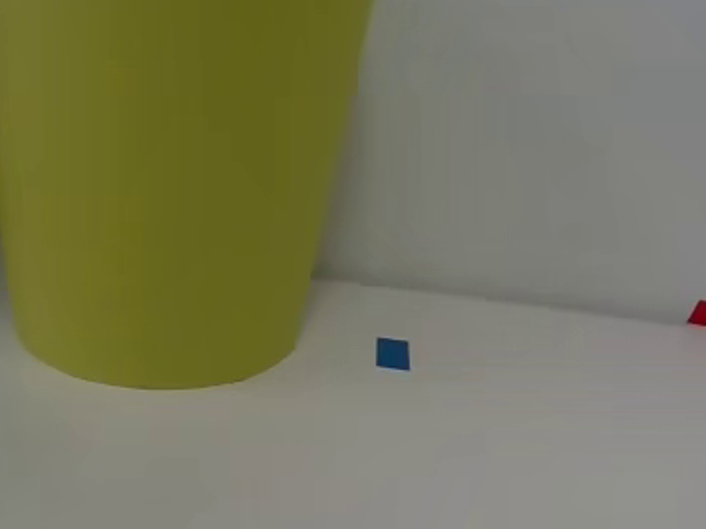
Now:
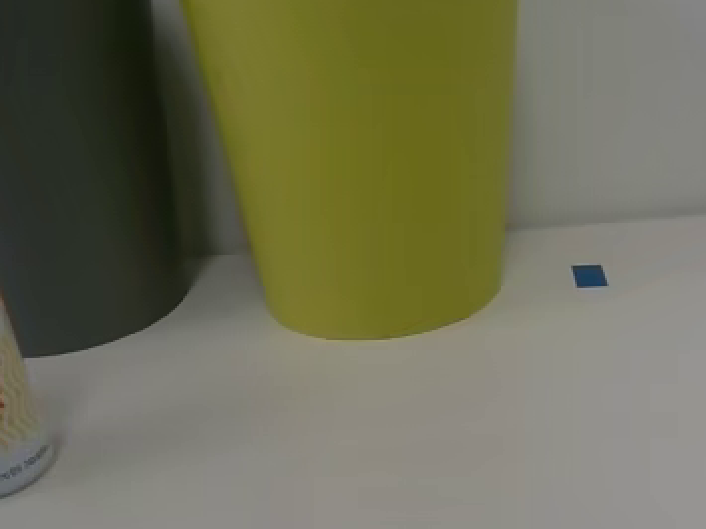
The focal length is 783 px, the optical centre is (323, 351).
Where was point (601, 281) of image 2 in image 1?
[405, 363]
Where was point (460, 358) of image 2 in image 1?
[223, 431]
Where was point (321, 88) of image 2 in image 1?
[107, 69]
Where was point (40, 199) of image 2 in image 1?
out of view
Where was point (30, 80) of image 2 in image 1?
out of view
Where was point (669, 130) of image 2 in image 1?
[505, 211]
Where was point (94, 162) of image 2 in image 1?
out of view
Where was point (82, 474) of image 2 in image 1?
out of view
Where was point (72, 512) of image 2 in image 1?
out of view
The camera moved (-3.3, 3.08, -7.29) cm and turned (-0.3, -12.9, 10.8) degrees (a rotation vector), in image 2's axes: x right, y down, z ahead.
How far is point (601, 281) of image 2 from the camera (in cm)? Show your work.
Match in image 1: (405, 363)
Lens distortion: small
Without the rotation = (405, 363) rotated by (0.3, 12.9, -10.8) degrees = (590, 326)
Shift in y = 326 - 281 = 45 px
Pixels from centre = 326 - 351 = -25 px
Depth = (focal length * move down - pixels from centre * move ahead) / shift = (783 * 3.08 - (-25) * (-7.29)) / 45 = (2411.64 - 182.25) / 45 = 2229.39 / 45 = 49.5 cm
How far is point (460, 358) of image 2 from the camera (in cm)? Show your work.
Match in image 1: (223, 431)
Lens distortion: small
Without the rotation = (223, 431) rotated by (0.3, 12.9, -10.8) degrees = (415, 427)
Shift in y = 427 - 358 = 69 px
Pixels from centre = 427 - 351 = 76 px
Depth = (focal length * move down - pixels from centre * move ahead) / shift = (783 * 3.08 - 76 * (-7.29)) / 69 = (2411.64 - (-554.04)) / 69 = 2965.68 / 69 = 43.0 cm
